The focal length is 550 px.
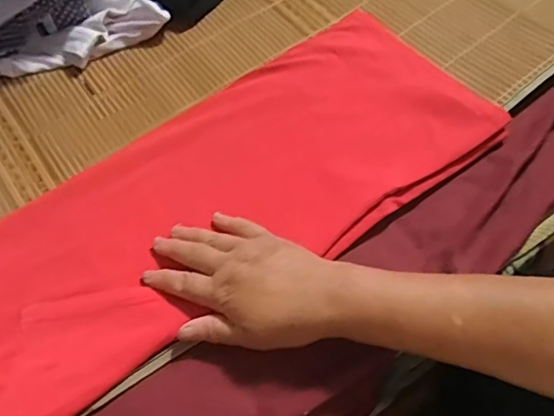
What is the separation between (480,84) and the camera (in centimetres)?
55.2

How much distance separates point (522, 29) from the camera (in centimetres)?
57.6

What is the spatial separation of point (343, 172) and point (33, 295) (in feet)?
0.970

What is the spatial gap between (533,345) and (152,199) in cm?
34.9

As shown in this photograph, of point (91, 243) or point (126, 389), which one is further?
point (91, 243)

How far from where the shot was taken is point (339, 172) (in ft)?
1.707

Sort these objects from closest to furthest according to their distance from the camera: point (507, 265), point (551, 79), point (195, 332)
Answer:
point (195, 332) < point (507, 265) < point (551, 79)

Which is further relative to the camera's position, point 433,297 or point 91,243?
point 91,243

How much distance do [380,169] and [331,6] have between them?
25.2cm

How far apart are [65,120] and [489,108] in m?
0.429

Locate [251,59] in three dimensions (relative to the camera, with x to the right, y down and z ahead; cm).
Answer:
(-2.8, -16.3, 61.6)

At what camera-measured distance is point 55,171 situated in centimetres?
55.9

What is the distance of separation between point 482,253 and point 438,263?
45mm

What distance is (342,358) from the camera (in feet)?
1.495

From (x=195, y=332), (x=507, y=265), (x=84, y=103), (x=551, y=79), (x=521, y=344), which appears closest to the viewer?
(x=521, y=344)

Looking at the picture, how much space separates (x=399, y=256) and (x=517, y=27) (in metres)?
0.287

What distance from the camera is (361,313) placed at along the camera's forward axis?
38.5 centimetres

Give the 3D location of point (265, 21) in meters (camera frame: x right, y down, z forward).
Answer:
(-0.013, -0.215, 0.651)

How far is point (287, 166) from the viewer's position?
53.3 centimetres

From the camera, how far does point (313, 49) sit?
60.0cm

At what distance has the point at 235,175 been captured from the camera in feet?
1.756

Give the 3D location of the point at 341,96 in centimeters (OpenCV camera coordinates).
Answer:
(6.5, -11.2, 55.8)

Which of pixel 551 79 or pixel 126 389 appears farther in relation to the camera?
pixel 551 79
